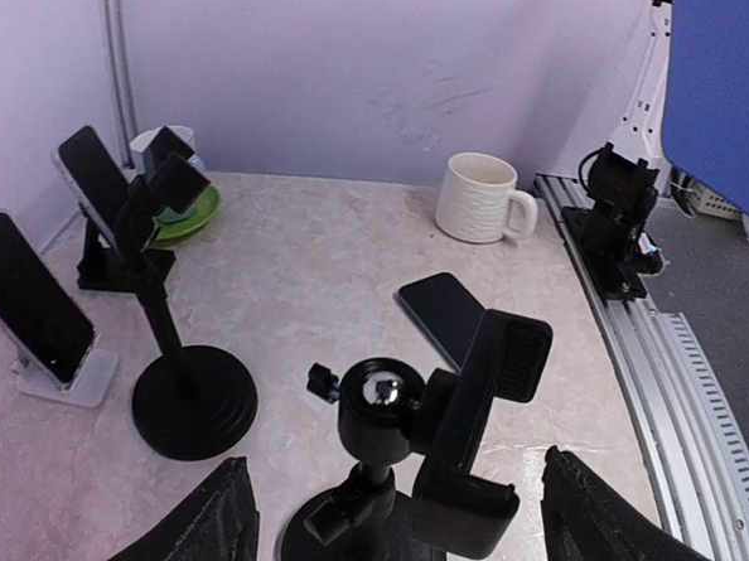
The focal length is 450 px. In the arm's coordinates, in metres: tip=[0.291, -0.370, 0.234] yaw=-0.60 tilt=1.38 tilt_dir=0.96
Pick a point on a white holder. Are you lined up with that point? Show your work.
White holder: at (91, 383)
Where the gripper would land if lowered vertically: (398, 479)
Error right in the image: about -0.268 m
Error up in the image: about 0.155 m
Image right, in the arm's axes = (cos(yaw), sin(yaw)) = (cos(-0.60), sin(-0.60)) = (0.825, -0.565)
Image up, in the arm's axes = (-sin(yaw), cos(yaw)) = (0.565, 0.825)
Move = error right * image right + error up * image up = -0.268 * (0.825, -0.565) + 0.155 * (0.565, 0.825) = (-0.134, 0.279) m
New position = tip + move = (0.291, -0.370) + (-0.134, 0.279) = (0.157, -0.091) m
Length of the move = sqrt((-0.134)^2 + 0.279^2) = 0.310 m
Lined up (within 0.02 m)? 0.310 >= 0.02, so no
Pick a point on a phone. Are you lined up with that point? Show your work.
Phone: at (438, 303)
Where the gripper would land if lowered vertically: (398, 479)
Error right in the image: about 0.059 m
Error up in the image: about 0.295 m
Image right, in the arm's axes = (cos(yaw), sin(yaw)) = (cos(-0.60), sin(-0.60)) = (0.825, -0.565)
Image up, in the arm's axes = (-sin(yaw), cos(yaw)) = (0.565, 0.825)
Move = error right * image right + error up * image up = 0.059 * (0.825, -0.565) + 0.295 * (0.565, 0.825) = (0.215, 0.210) m
New position = tip + move = (0.291, -0.370) + (0.215, 0.210) = (0.506, -0.160) m
Length of the move = sqrt(0.215^2 + 0.210^2) = 0.301 m
Lined up (within 0.02 m)? 0.301 >= 0.02, so no
